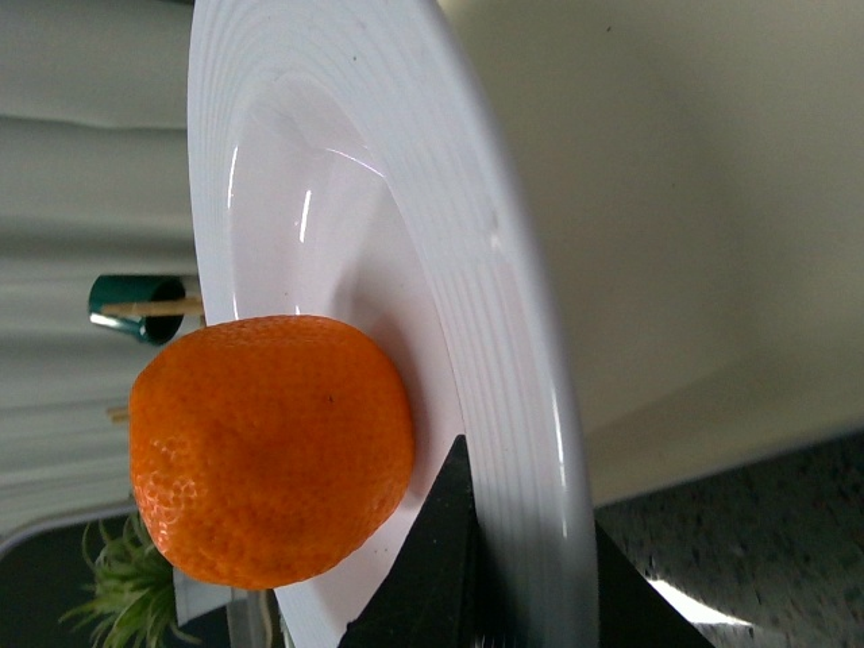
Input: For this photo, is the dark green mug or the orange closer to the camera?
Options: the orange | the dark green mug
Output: the orange
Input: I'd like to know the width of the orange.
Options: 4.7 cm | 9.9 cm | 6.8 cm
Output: 6.8 cm
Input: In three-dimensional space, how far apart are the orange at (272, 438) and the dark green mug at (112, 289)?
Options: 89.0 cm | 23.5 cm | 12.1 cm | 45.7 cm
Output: 45.7 cm
